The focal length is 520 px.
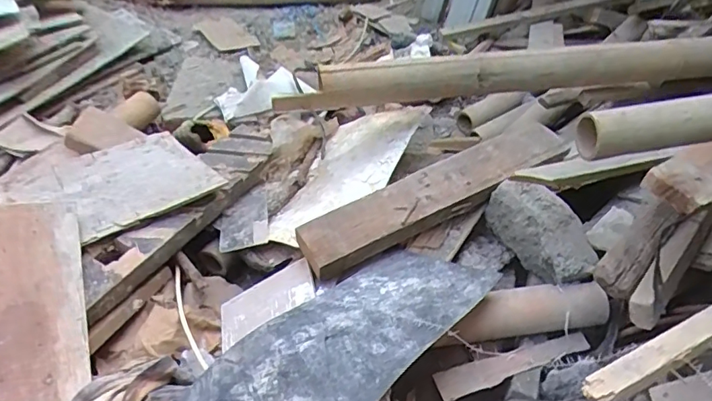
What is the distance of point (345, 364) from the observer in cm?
62.1

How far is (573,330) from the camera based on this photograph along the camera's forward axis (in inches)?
31.55

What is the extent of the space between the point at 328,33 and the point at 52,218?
1744mm

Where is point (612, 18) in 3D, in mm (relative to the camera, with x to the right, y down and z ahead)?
(834, -591, 1694)

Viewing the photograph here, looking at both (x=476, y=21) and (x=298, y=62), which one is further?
(x=298, y=62)

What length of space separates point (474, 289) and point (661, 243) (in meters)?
0.27

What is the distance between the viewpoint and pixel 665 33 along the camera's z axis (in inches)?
52.16

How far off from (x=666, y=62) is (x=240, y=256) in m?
0.99

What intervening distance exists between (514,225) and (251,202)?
522 mm

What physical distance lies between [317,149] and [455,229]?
43.4 cm

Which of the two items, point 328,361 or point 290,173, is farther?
point 290,173

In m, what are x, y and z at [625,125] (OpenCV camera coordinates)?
(0.343, -0.096, 0.665)

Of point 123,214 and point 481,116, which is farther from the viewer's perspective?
point 481,116

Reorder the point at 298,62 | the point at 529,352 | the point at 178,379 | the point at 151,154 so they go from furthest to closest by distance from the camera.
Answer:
the point at 298,62 → the point at 151,154 → the point at 529,352 → the point at 178,379

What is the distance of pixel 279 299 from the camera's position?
0.84 meters

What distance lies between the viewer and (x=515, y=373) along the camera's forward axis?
771 mm

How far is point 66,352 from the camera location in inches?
28.20

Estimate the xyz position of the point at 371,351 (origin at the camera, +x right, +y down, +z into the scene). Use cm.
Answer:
(1.9, 18.5, 63.9)

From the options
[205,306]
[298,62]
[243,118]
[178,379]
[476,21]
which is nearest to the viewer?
[178,379]

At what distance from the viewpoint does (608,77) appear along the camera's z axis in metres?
1.15

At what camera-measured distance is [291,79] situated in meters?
1.45

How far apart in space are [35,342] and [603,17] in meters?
1.77

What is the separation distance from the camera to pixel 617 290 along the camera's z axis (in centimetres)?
69.9
